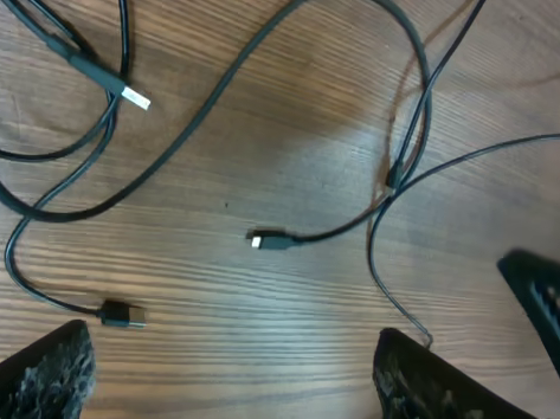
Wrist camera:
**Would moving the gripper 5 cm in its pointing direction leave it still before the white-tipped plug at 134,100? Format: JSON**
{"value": true}

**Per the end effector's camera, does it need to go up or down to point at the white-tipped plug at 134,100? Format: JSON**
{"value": "up"}

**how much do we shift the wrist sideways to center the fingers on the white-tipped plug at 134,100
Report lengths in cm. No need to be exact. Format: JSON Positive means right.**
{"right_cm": -5}

